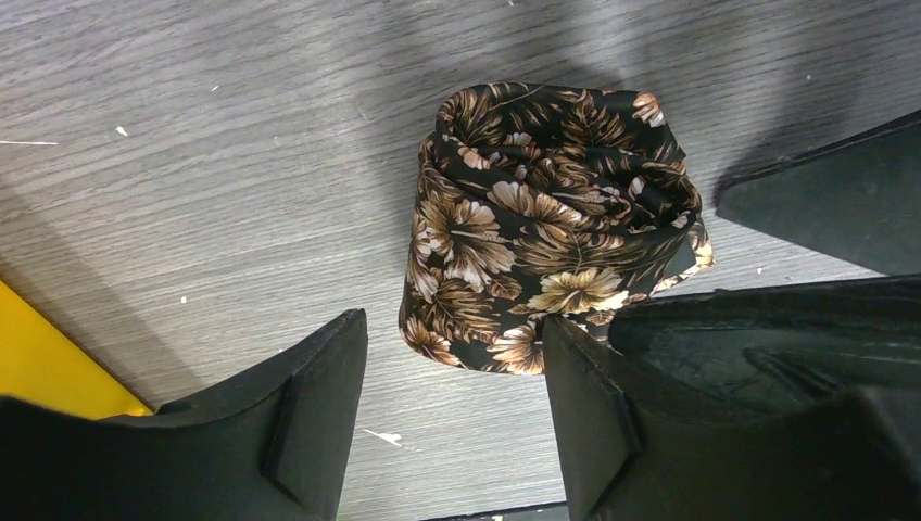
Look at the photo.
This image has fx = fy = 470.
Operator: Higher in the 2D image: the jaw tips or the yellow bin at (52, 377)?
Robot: the jaw tips
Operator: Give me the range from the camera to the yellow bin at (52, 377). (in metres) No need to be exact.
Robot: approximately 0.19 metres
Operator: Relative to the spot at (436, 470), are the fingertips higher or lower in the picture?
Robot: higher
